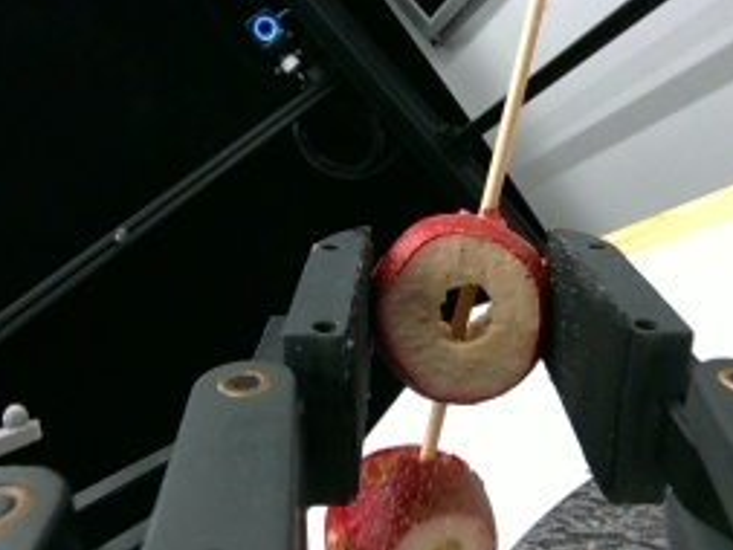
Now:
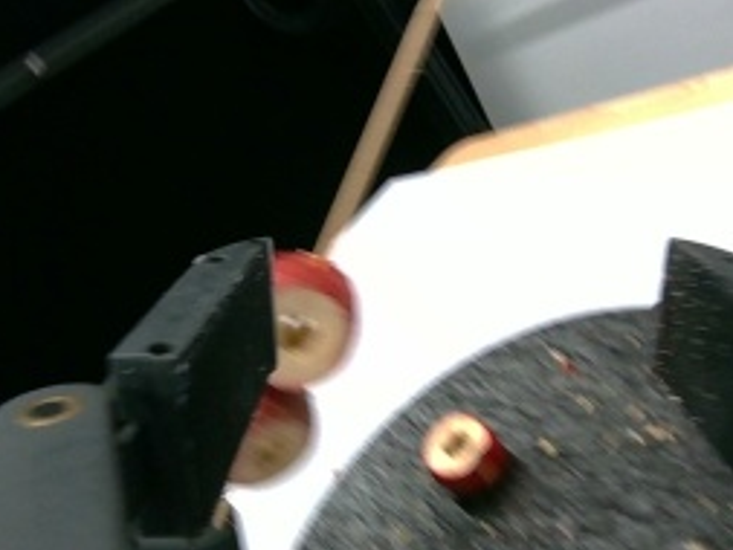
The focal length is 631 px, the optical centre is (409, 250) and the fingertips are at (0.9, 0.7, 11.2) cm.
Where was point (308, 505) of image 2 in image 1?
out of view
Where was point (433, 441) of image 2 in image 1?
out of view
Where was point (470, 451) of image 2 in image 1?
out of view
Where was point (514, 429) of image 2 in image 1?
out of view
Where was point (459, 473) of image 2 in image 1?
out of view
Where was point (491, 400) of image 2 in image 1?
[616, 537]
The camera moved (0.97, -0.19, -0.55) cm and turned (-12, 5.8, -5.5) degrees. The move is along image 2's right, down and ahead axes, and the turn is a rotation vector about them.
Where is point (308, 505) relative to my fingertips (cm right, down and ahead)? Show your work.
In image 1: out of view, so can't triangulate
Depth ≈ 31.7 cm
Right of the camera = (x − centre x) × depth ÷ focal length = (308 − 409) × 31.7 ÷ 631 = -5.1 cm
Down from the camera = (y − centre y) × depth ÷ focal length = (505 − 250) × 31.7 ÷ 631 = 12.8 cm
From the fingertips = (right, down, depth) − fingertips = (-5.1, 12.8, 31.7) − (0.9, 0.7, 11.2) = (-6.0, 12.1, 20.5) cm
If I closed now, would that point be between the fingertips? no
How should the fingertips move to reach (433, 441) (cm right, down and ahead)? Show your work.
In image 1: out of view, so can't triangulate
Depth ≈ 25.0 cm
Right of the camera = (x − centre x) × depth ÷ focal length = (433 − 409) × 25.0 ÷ 631 = 1.0 cm
Down from the camera = (y − centre y) × depth ÷ focal length = (441 − 250) × 25.0 ÷ 631 = 7.6 cm
From the fingertips = (right, down, depth) − fingertips = (1.0, 7.6, 25.0) − (0.9, 0.7, 11.2) = (0.1, 6.9, 13.8) cm
If I closed now, would that point be between the fingertips? no
